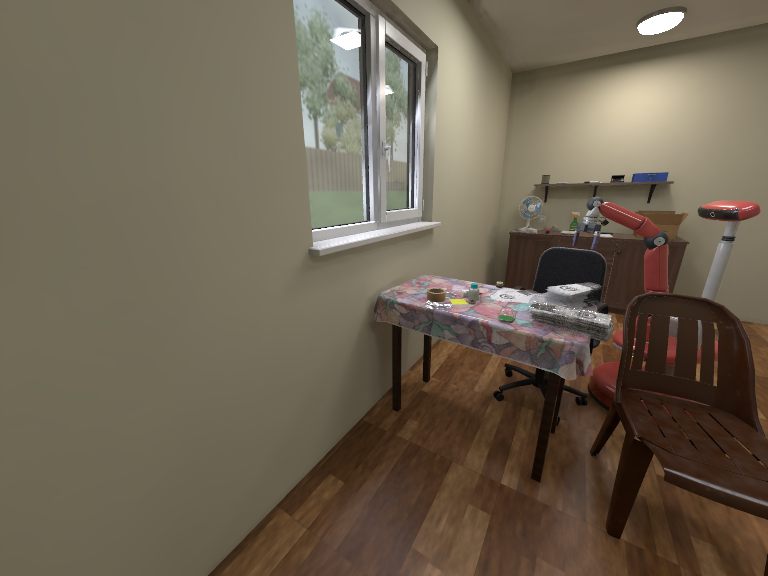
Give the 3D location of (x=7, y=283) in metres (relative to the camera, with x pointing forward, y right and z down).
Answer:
(0.575, -0.716, -0.009)

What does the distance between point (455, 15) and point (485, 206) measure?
175.8cm

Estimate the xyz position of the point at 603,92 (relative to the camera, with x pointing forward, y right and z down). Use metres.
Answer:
(3.114, 2.261, -2.014)

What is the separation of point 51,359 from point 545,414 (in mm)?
1565

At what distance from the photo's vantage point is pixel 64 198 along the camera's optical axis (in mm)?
621

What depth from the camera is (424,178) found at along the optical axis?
2149 millimetres

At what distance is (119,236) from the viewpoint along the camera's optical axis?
70.5 centimetres

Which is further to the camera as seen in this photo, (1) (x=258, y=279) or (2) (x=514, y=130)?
(2) (x=514, y=130)

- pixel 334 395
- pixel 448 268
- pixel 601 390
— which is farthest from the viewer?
pixel 448 268

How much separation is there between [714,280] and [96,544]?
2.524 meters

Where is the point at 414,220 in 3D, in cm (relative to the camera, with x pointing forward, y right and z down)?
(214.8, 21.7, -47.9)

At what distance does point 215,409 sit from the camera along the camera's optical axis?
0.977m

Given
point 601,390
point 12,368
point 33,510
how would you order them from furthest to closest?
point 601,390 → point 33,510 → point 12,368

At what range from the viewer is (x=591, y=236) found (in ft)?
10.292

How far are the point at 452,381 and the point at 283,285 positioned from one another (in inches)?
57.04

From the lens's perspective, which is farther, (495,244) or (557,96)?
(495,244)

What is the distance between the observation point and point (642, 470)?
3.490ft

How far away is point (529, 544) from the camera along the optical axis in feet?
3.700

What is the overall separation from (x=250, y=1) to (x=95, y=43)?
0.461 meters

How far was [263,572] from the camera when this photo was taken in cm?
105.4

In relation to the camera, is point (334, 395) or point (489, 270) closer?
point (334, 395)

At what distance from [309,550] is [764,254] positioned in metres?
4.372

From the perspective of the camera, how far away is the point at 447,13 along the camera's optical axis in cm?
191.7
